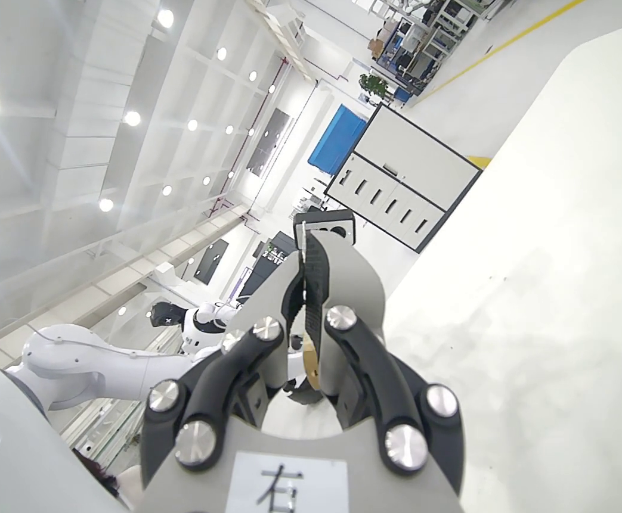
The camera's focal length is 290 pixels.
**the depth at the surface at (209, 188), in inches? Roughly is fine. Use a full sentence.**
From the viewpoint of this photo, the surface at (209, 188) is 237 in away.

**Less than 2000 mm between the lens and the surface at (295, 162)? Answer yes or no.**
no

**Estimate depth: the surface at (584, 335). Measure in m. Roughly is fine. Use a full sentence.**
The surface at (584, 335) is at a depth of 0.22 m.

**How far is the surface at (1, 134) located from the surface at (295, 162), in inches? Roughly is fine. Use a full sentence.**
The direct distance between the surface at (1, 134) and the surface at (295, 162) works out to 185 in.

